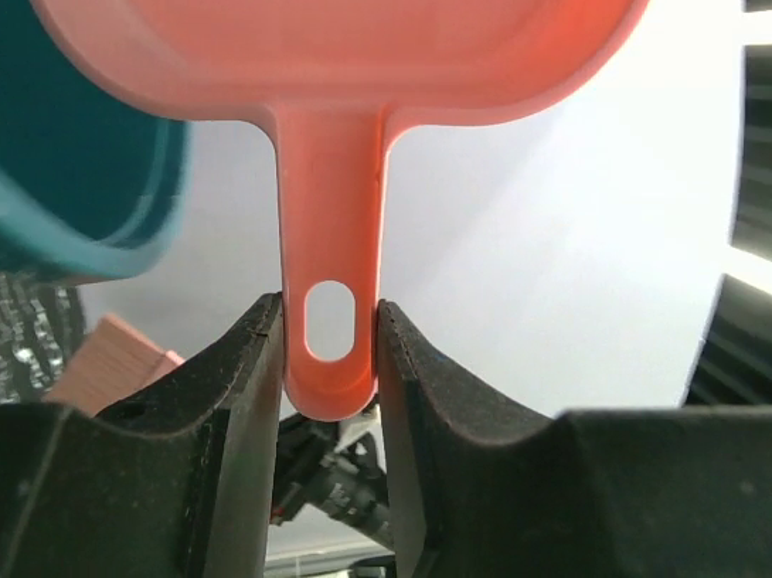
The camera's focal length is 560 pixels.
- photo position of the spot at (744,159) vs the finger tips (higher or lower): higher
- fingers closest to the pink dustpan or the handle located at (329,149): the handle
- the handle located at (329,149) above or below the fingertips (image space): above
